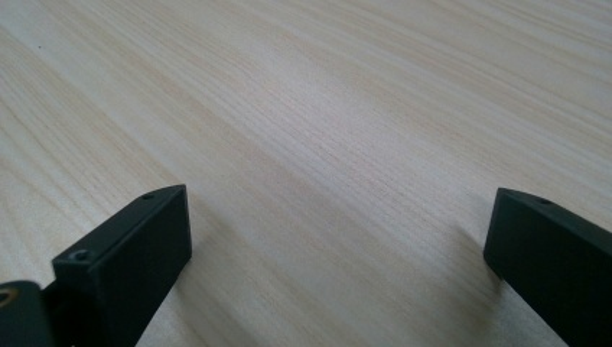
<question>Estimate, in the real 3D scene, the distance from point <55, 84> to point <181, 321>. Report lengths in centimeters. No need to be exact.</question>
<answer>Roughly 11 cm</answer>
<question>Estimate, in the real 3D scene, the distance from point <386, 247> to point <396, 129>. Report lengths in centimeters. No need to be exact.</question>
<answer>Roughly 5 cm</answer>
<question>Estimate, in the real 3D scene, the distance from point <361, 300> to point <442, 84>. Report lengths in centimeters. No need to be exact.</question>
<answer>Roughly 9 cm</answer>
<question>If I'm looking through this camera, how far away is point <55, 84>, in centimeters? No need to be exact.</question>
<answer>Roughly 13 cm</answer>
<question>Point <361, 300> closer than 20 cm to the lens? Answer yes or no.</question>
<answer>Yes</answer>
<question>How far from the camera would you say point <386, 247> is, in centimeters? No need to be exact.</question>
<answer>Roughly 10 cm</answer>
